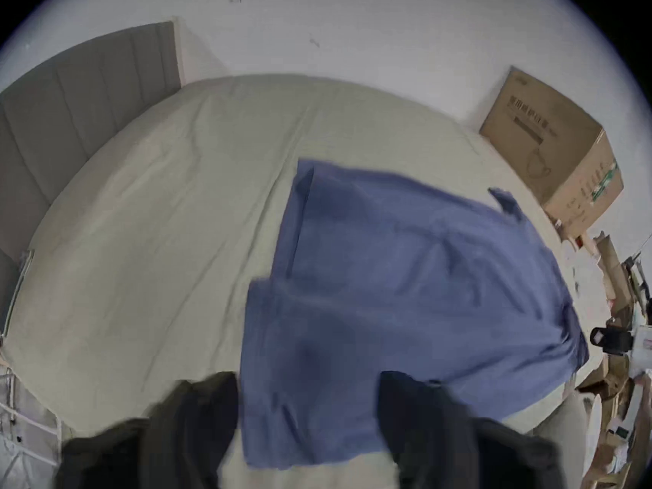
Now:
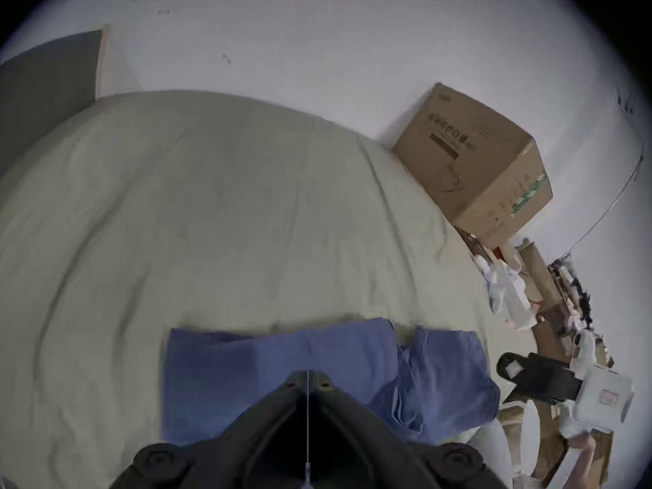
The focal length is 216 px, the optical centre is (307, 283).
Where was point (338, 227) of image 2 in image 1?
[473, 202]
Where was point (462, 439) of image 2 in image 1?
[560, 397]
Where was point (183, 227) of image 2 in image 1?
[366, 188]
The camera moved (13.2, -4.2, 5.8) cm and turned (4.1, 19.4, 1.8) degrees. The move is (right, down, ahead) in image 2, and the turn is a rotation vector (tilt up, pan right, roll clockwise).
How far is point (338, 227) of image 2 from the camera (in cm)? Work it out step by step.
Match in image 1: (473, 202)
Lens distortion: too large to triangulate
Depth by eye: about 34.3 cm
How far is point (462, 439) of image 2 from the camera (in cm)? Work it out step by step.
Match in image 1: (560, 397)
Lens distortion: too large to triangulate
Depth by eye: about 22.2 cm
